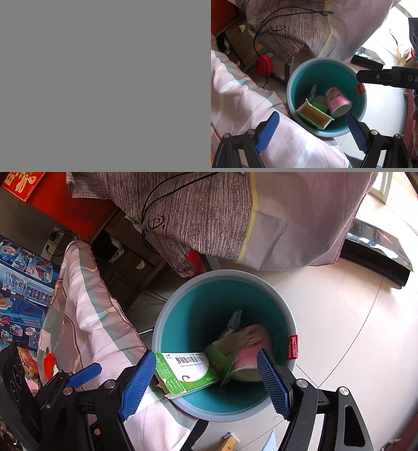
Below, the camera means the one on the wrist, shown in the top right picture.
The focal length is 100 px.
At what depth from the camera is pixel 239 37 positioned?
13.98 inches

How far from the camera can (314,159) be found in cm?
11.8

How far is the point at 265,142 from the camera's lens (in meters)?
0.07

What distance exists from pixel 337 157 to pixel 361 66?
38.60 inches

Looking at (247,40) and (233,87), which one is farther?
(247,40)

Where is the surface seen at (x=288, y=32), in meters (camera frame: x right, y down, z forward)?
(-0.085, -0.169, 0.270)

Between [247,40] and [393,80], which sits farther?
[247,40]

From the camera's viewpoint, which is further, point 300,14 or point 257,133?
point 300,14

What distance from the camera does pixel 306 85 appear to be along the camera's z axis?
1.248 feet

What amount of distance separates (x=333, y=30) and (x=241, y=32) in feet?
1.58

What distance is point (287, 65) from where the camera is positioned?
501mm

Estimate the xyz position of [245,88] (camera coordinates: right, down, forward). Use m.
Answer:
(-0.123, 0.007, 0.136)

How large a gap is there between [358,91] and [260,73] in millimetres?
647

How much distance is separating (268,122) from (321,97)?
285 mm

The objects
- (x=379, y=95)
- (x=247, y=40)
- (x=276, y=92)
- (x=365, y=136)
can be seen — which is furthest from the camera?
(x=379, y=95)

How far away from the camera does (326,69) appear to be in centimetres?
33.1

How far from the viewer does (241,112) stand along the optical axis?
115mm

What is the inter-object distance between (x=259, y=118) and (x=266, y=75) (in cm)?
59.2

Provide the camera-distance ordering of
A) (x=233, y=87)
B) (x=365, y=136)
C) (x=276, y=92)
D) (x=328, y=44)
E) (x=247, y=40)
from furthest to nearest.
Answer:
(x=276, y=92) → (x=247, y=40) → (x=328, y=44) → (x=233, y=87) → (x=365, y=136)

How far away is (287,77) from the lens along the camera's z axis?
1.900 feet

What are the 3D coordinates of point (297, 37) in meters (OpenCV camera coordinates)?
(-0.052, -0.149, 0.273)

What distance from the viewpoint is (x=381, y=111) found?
68.1 cm

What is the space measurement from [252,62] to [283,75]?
262 mm
